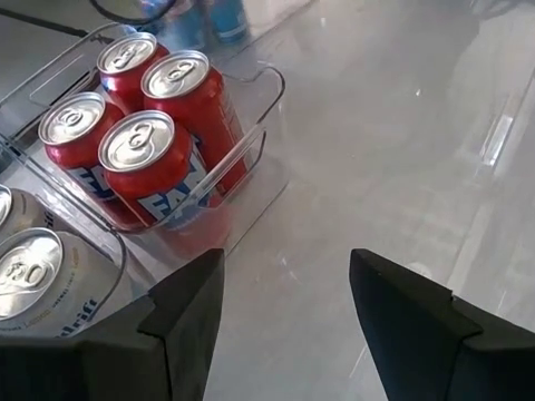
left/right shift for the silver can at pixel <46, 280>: left 13 cm
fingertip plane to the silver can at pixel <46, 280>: 7 cm
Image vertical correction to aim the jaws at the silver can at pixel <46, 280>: down
